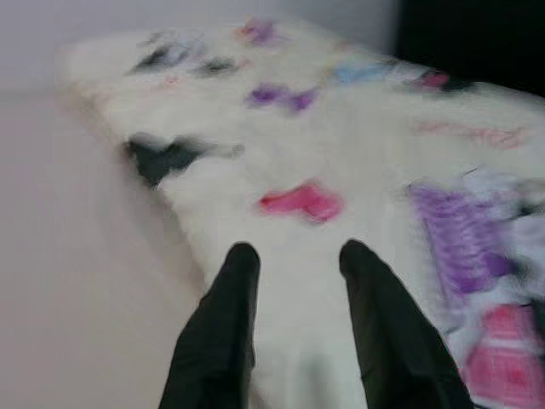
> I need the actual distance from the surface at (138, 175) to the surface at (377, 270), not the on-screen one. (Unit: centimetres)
42.6 cm
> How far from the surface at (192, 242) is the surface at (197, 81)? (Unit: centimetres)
37.6 cm
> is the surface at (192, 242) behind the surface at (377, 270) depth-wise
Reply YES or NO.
YES
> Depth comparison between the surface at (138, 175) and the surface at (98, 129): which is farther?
the surface at (98, 129)
